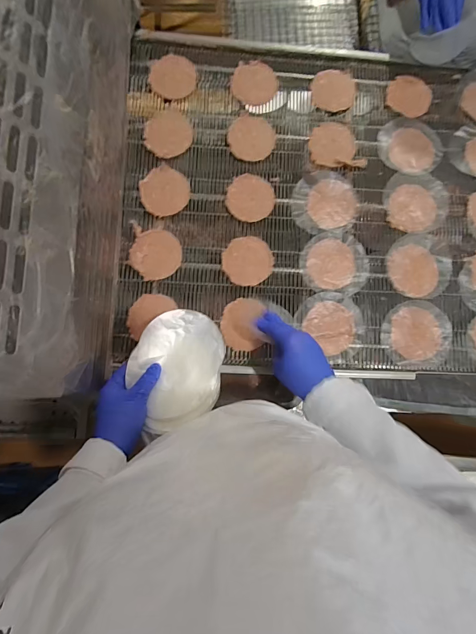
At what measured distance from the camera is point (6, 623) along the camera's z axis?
5.99 inches

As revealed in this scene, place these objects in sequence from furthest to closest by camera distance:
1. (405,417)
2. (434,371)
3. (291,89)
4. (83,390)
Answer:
(405,417) > (291,89) > (434,371) > (83,390)

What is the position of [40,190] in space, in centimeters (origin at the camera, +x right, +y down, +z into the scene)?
(-21.1, -13.5, 36.3)

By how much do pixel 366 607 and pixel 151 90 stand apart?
76.2cm

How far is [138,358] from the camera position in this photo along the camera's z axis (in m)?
0.487

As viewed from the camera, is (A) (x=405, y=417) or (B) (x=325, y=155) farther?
(A) (x=405, y=417)

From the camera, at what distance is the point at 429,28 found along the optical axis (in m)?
0.618

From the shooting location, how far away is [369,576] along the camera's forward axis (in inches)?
4.94

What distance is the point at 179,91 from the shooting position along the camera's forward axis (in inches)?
25.16

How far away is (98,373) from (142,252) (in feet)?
0.733

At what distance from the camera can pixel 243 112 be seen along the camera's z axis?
63.8 centimetres

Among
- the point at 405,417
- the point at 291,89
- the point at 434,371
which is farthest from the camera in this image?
the point at 405,417

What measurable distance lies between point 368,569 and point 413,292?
56.1cm

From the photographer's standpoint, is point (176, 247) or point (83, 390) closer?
point (83, 390)

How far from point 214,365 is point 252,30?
111.5 centimetres

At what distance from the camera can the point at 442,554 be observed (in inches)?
5.99

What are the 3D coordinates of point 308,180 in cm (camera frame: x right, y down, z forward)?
(12.9, -24.9, 62.0)

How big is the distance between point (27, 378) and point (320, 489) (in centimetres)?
30.3

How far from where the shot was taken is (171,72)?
0.642m

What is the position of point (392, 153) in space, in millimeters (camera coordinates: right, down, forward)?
(293, -310, 644)

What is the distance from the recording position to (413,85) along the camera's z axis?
672 millimetres

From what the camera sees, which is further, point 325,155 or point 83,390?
point 325,155

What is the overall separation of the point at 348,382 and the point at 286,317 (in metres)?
0.169
